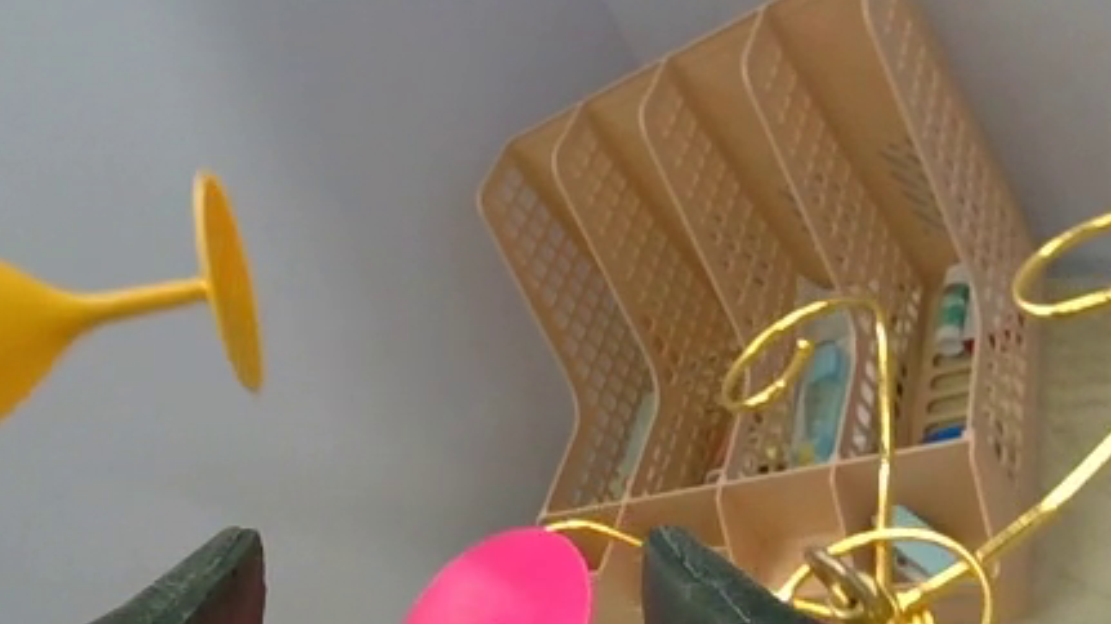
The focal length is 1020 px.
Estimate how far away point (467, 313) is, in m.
0.88
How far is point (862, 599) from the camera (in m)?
0.23
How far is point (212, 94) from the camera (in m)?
0.76
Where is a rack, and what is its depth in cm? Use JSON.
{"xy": [795, 158], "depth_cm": 67.0}
